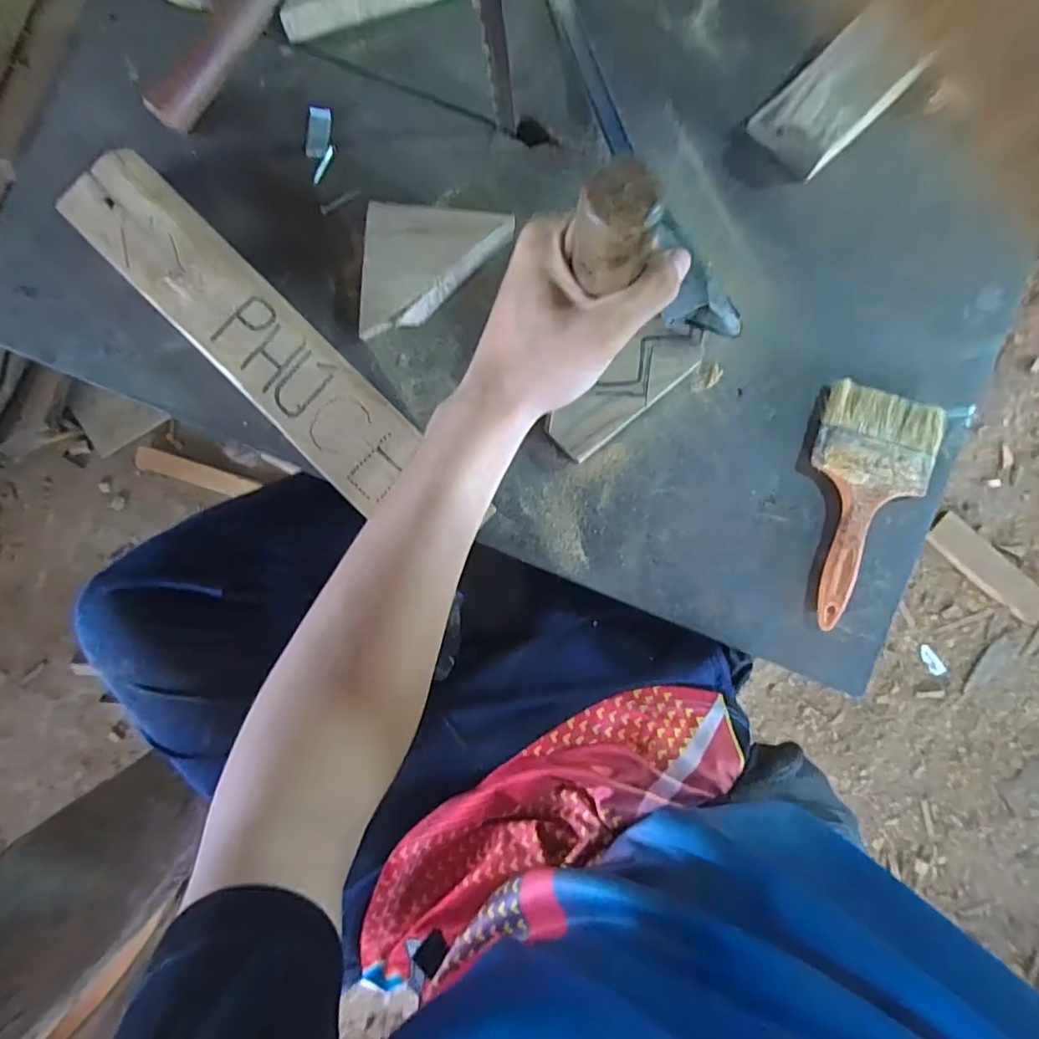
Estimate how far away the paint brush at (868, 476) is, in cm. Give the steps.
Edge pixels: (890, 393), (820, 629)
Actual size parallel to the image plane ≈ 19.2 cm
Apparent size = √((890 − 820)² + (629 − 393)²) = 246 px
Focal length ≈ 570 px
Distance from the camera = focal length × actual size ÷ apparent size = 570 × 19.2 ÷ 246 = 44.5 cm
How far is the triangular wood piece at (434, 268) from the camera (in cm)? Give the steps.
Edge pixels: (364, 237), (514, 237)
Actual size parallel to the image plane ≈ 11.8 cm
Apparent size = 514 − 364 = 150 px
Distance from the camera = focal length × actual size ÷ apparent size = 570 × 11.8 ÷ 150 = 44.8 cm
